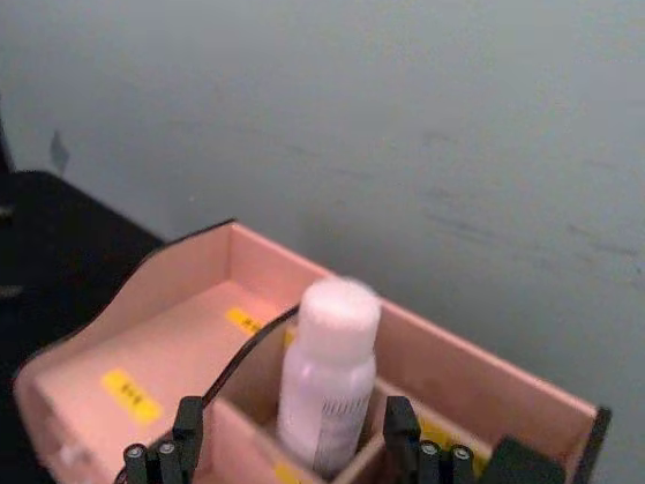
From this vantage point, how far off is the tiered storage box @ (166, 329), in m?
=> 0.336 m
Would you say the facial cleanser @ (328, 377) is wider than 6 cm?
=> no
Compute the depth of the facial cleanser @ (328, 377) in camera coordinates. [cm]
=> 20.1 cm
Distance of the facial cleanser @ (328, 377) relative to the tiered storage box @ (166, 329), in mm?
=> 170 mm
